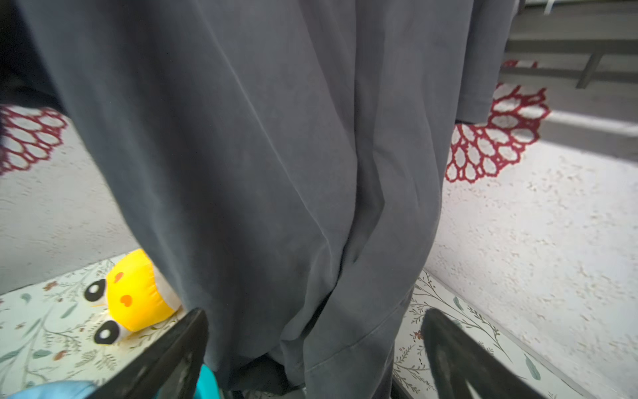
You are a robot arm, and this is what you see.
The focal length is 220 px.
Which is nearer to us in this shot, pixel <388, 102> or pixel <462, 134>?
Pixel <388, 102>.
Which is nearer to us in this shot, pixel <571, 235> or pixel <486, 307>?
Pixel <571, 235>.
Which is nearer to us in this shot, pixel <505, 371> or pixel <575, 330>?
Pixel <505, 371>.
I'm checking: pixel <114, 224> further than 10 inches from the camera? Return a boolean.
True
